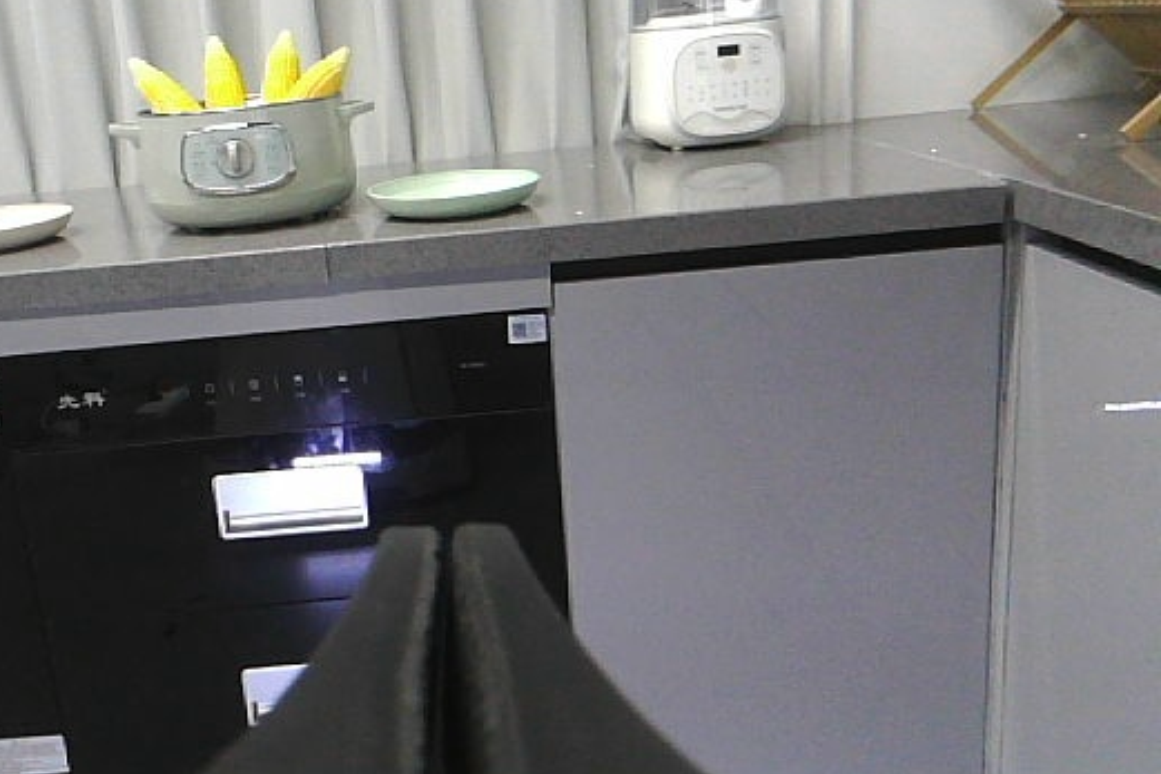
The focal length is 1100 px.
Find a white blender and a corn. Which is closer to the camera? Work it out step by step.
White blender: at (707, 32), depth: about 148.4 cm
Corn: at (159, 85), depth: about 128.4 cm
Depths: 128.4 < 148.4
Closer to the camera: corn
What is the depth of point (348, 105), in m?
1.273
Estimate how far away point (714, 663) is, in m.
1.267
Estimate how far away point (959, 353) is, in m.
1.157
